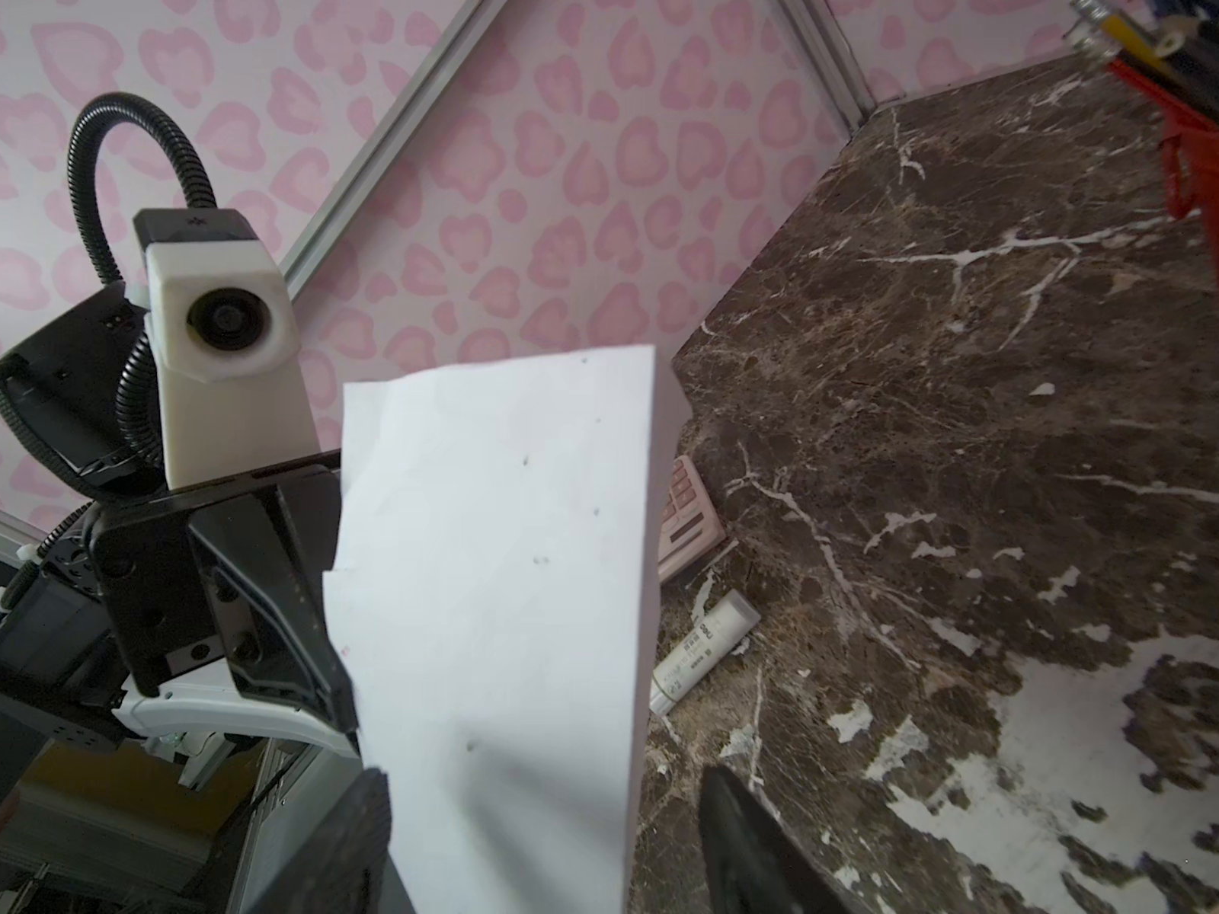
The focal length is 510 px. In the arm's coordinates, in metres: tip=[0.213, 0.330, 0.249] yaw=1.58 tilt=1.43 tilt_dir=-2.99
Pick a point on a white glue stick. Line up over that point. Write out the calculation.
White glue stick: pixel (720, 630)
Spot straight below the gripper: (535, 751)
Error right in the picture ≈ -0.062 m (measured parallel to the ground, though from here the point appears right of the landing spot)
Error up in the picture ≈ 0.162 m
Picture right, in the arm's axes = (cos(yaw), sin(yaw)) = (cos(1.58), sin(1.58)) = (-0.009, 1.000)
Picture up, in the arm's axes = (-sin(yaw), cos(yaw)) = (-1.000, -0.009)
Move = error right × picture right + error up × picture up = -0.062 × (-0.009, 1.000) + 0.162 × (-1.000, -0.009) = (-0.161, -0.063) m
Target = tip + move = (0.213, 0.330) + (-0.161, -0.063) = (0.052, 0.267) m
Length of the move = √((-0.161)² + (-0.063)²) = 0.173 m
Lined up already (within 0.02 m)? 0.173 ≥ 0.02, so no
